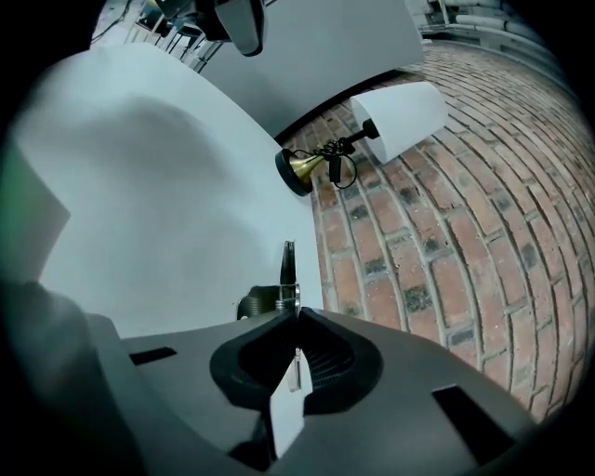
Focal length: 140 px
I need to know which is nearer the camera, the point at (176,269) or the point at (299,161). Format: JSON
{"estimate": "point at (176,269)"}
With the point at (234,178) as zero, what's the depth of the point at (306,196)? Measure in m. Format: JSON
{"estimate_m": 0.198}
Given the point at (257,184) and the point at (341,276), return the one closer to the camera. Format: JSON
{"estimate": "point at (257,184)"}
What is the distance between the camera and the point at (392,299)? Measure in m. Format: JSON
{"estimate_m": 0.198}
